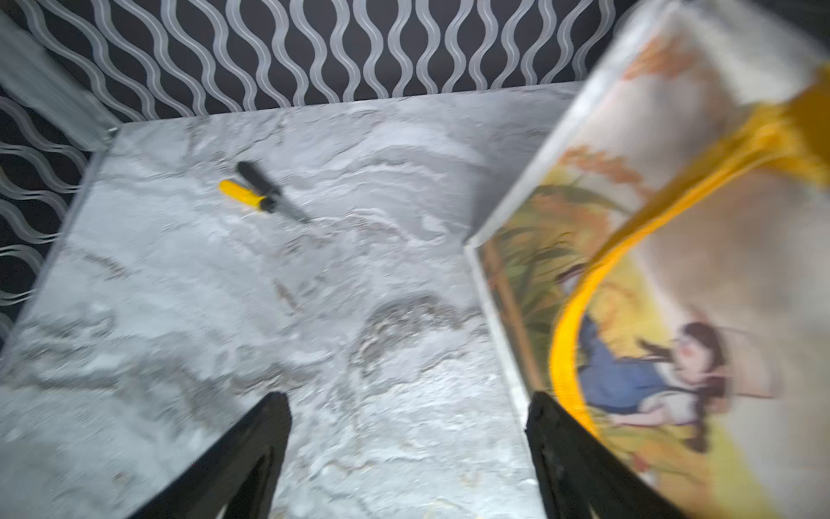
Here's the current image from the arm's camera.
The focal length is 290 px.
- With 0.59 m more along my pointing direction, would I still be short of the art knife near <242, 193>? Yes or no?
- No.
- Check: the art knife near <242, 193> lies to the left of the end effector? Yes or no?
- Yes.
